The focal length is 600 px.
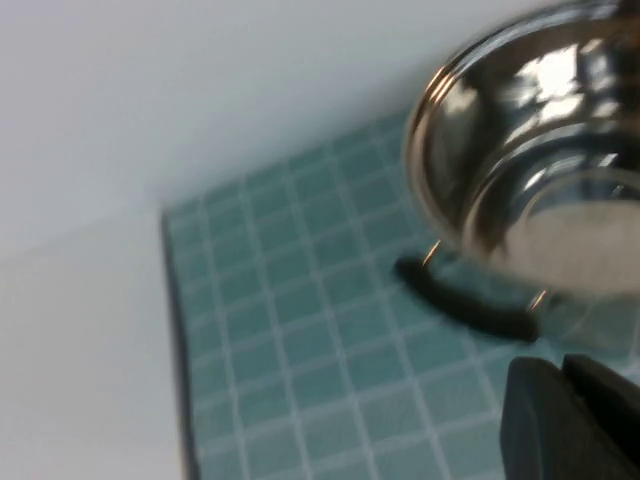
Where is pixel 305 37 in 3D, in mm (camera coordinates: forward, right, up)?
(541, -10, 188)

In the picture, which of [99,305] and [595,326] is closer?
[595,326]

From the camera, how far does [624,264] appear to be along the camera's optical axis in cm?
46.3

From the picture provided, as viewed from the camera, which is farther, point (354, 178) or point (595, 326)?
point (354, 178)

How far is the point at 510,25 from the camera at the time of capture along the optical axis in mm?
458

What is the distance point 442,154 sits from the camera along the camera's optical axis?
18.68 inches

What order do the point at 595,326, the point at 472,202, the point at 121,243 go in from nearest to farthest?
the point at 595,326
the point at 472,202
the point at 121,243

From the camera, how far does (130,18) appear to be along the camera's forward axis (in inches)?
19.52

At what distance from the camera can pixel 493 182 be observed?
52.0 centimetres

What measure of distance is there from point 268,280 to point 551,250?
25.6 cm

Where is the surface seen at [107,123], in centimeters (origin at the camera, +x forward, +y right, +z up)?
(58.0, -19.9, 11.9)

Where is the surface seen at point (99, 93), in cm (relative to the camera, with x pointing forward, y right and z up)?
(55.0, -19.6, 14.0)

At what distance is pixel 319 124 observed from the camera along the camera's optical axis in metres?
0.630

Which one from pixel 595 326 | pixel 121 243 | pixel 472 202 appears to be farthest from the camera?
pixel 121 243

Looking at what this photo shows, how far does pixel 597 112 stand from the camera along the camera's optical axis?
49.9 centimetres

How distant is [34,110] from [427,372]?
41.7cm

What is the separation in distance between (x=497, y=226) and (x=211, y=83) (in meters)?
0.289

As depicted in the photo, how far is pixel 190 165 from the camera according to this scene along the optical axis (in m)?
0.644

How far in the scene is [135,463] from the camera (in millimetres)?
532

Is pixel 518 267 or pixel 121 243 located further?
pixel 121 243

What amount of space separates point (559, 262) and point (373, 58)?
0.831ft

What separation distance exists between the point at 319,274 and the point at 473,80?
0.217m

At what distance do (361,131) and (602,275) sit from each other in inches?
11.21
